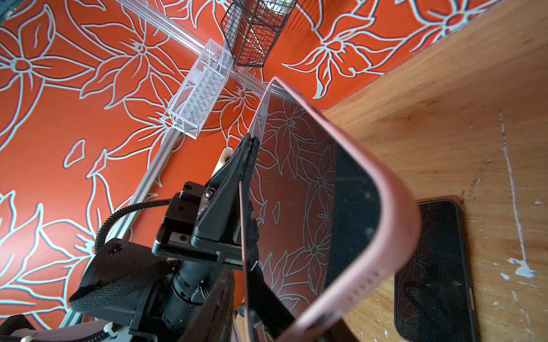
The gripper's vertical error to the phone seen at (434, 309), expressed in its own frame, is 12.9 centimetres down.
The left-right offset of the phone seen at (434, 309) with respect to the end effector is 17.6 centimetres right.
Along the tool axis, the phone seen at (434, 309) sits beyond the tool tip by 5.8 centimetres.
